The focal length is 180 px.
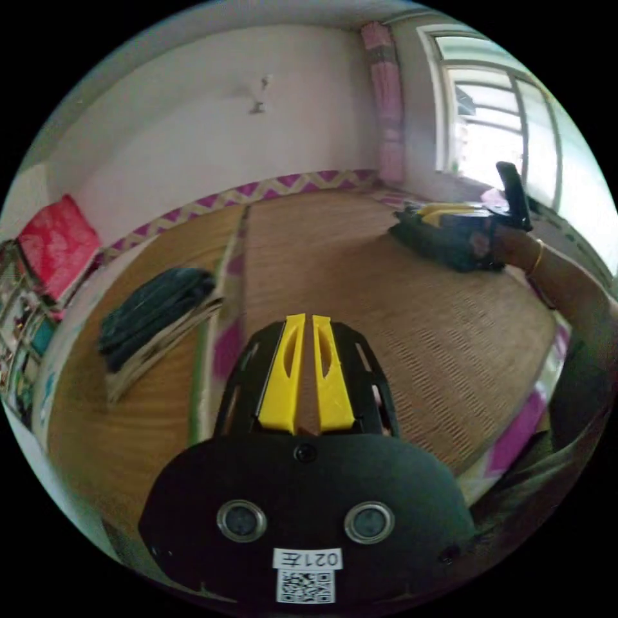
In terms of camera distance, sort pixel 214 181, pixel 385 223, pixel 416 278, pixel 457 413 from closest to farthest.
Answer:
pixel 457 413 → pixel 416 278 → pixel 385 223 → pixel 214 181

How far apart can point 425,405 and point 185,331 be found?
1.808 feet

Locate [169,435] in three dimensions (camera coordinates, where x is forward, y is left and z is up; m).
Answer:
(0.235, 0.268, -0.225)

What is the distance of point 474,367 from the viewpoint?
280 mm

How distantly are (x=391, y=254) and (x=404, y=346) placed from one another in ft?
1.316

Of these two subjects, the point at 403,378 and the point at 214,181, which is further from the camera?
the point at 214,181

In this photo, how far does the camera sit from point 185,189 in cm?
127.3

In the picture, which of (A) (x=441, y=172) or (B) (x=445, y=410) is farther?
(A) (x=441, y=172)

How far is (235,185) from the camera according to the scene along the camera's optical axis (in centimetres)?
143.9

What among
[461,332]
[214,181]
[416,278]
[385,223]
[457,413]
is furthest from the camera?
[214,181]

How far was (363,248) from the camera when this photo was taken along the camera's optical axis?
64.8cm

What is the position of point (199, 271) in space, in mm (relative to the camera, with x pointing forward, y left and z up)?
(434, 304, 120)

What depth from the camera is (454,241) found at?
0.526 meters

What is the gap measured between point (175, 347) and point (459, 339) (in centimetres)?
67.7

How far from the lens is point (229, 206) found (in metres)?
1.524

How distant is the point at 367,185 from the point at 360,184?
0.296ft

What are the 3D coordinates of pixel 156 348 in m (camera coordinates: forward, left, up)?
(0.356, 0.392, -0.082)

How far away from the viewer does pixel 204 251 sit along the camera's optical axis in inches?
30.80

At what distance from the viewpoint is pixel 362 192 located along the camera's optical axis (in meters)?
1.472

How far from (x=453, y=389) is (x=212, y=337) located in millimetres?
524

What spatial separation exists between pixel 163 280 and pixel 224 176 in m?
1.579

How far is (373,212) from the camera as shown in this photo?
1.002 m

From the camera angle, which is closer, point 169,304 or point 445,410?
point 445,410
